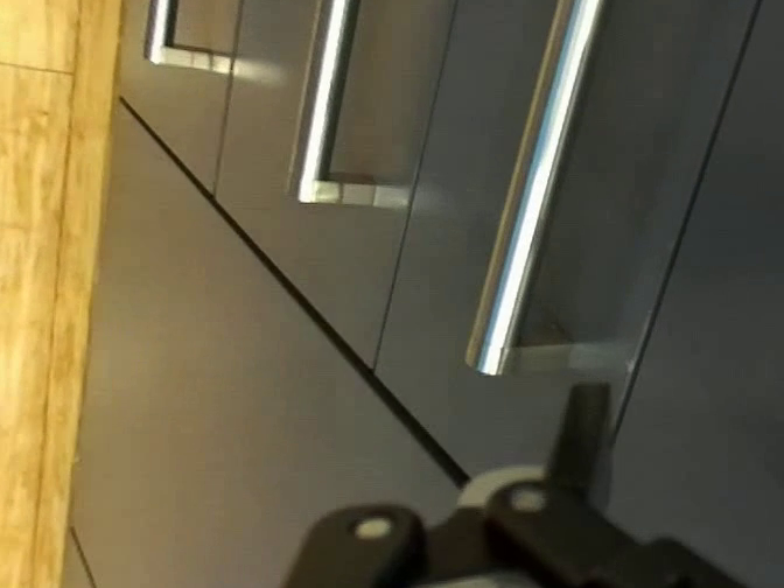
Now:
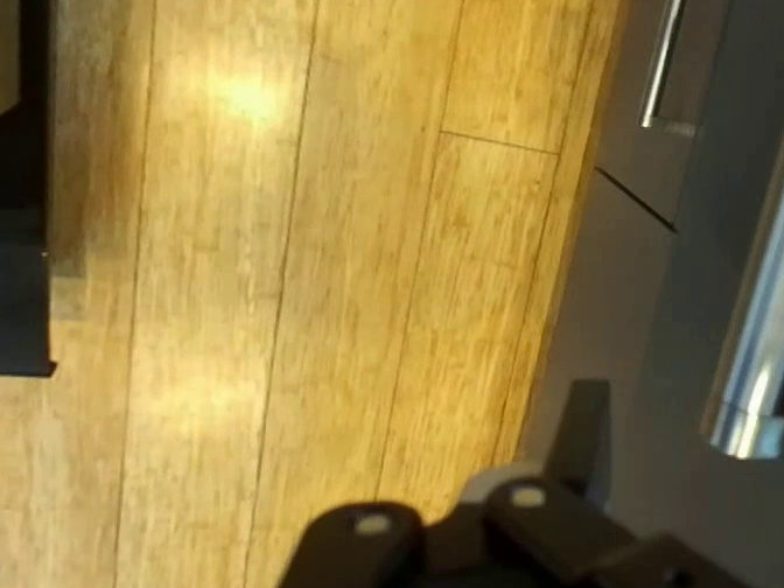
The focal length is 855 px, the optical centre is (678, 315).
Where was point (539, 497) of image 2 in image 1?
on the gripper
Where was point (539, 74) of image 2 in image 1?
out of view
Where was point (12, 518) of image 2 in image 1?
out of view
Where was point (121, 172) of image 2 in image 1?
out of view
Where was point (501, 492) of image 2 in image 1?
on the gripper
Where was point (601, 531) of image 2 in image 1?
on the gripper
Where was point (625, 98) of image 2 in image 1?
[145, 8]
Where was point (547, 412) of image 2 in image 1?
[99, 417]
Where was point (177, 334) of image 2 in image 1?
out of view
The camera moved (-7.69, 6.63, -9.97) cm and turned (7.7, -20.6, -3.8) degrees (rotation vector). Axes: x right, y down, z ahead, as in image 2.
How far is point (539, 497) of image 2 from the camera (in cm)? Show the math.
Same point in image 1: it moves with the camera, so can't triangulate
Estimated depth ~ 11.5 cm
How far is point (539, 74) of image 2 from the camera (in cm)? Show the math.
Same point in image 1: out of view, so can't triangulate
Estimated depth ~ 97.0 cm
